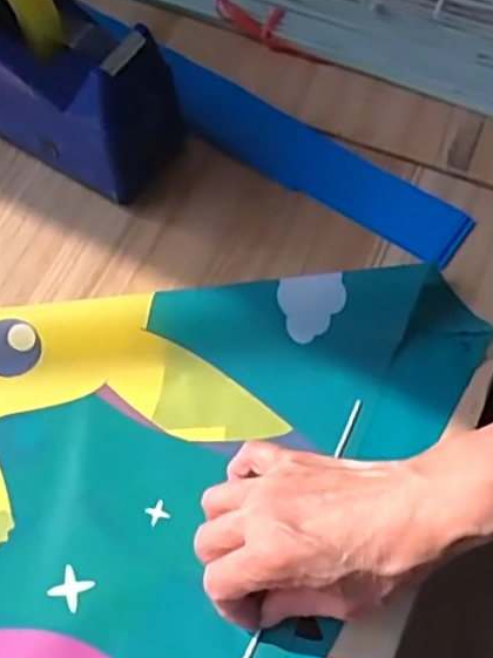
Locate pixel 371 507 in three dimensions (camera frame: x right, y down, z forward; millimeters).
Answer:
(54, 77, 334)

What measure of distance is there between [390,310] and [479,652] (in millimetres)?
530

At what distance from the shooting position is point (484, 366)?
1.493 ft

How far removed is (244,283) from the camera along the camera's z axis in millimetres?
468

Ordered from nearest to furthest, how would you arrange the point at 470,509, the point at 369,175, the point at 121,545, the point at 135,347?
the point at 470,509
the point at 121,545
the point at 135,347
the point at 369,175

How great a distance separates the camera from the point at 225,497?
0.386 m

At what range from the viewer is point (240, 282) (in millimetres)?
485

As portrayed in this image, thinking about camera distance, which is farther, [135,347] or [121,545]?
[135,347]

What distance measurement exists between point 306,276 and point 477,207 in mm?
128

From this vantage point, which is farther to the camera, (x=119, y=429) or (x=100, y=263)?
(x=100, y=263)

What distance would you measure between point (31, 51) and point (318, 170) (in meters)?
0.188

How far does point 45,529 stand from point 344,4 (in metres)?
0.416

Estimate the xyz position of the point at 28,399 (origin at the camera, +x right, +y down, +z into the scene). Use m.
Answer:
(-0.126, 0.041, 0.449)

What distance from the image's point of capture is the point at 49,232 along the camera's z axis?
0.505 meters

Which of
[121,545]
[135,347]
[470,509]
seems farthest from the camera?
[135,347]

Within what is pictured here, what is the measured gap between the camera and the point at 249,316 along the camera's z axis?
462 mm

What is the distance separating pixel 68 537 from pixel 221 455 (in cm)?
9.4

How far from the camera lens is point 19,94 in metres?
0.483

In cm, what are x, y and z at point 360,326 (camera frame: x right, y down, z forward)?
(6.6, -0.1, 45.5)

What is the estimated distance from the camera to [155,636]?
389 millimetres

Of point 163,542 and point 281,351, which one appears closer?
point 163,542

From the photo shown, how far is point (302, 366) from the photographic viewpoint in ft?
1.486

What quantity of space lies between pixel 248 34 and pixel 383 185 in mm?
155
